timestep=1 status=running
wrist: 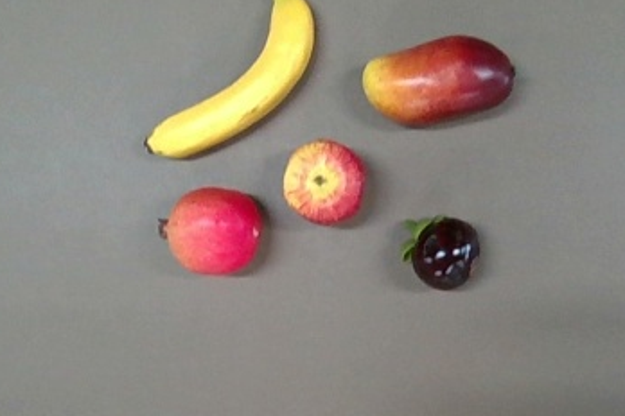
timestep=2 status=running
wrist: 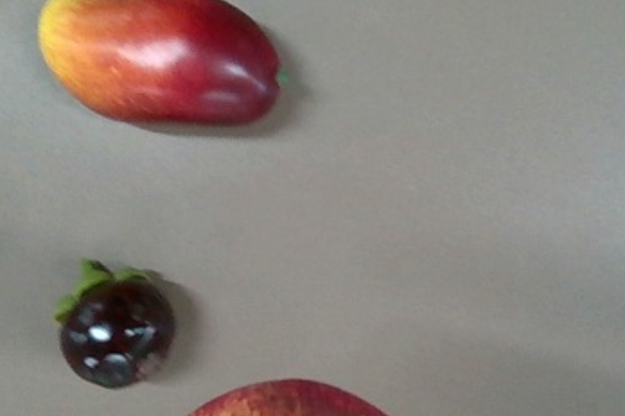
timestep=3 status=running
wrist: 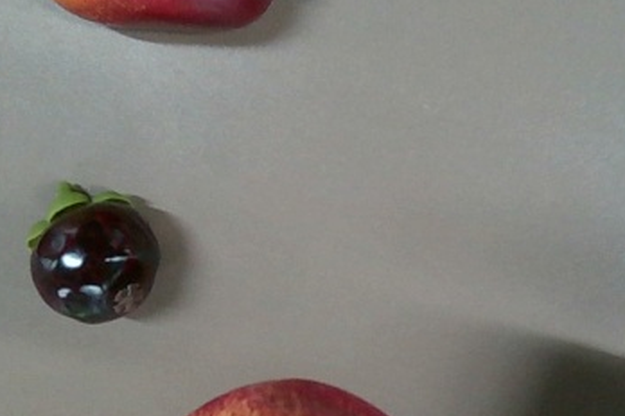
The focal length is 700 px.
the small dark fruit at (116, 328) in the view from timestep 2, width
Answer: 6.3 cm.
